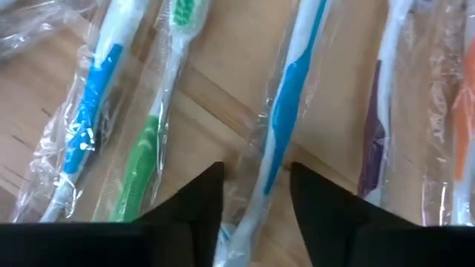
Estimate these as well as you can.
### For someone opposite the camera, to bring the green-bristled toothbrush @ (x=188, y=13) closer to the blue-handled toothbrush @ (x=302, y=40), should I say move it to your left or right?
left

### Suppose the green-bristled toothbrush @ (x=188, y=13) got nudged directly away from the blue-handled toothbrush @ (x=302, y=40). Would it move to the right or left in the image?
left

